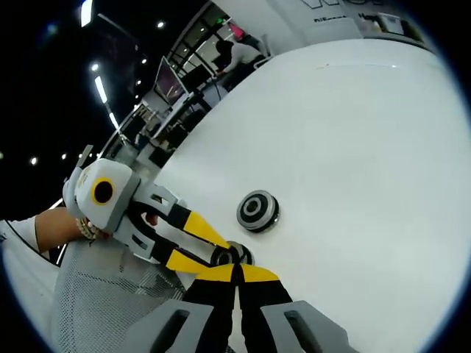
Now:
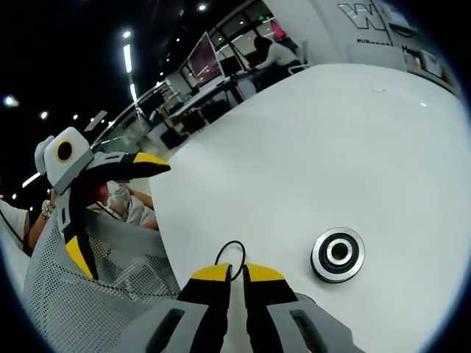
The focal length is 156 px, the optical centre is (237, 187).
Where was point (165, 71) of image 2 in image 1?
[140, 93]
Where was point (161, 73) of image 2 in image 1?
[136, 96]
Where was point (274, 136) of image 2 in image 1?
[227, 137]
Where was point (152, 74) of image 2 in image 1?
[127, 100]
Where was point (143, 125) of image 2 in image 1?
[130, 150]
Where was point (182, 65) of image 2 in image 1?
[155, 85]
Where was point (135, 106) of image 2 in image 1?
[118, 133]
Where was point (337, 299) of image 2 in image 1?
[265, 245]
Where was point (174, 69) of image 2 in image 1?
[147, 89]
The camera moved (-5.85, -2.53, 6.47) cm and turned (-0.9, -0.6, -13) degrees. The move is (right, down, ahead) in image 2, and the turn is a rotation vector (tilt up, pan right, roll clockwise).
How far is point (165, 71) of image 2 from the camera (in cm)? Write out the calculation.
Same point in image 1: (140, 93)
Lens distortion: too large to triangulate
Depth ≈ 363.2 cm
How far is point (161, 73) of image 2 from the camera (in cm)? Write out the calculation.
Same point in image 1: (136, 96)
Lens distortion: too large to triangulate
Depth ≈ 359.4 cm
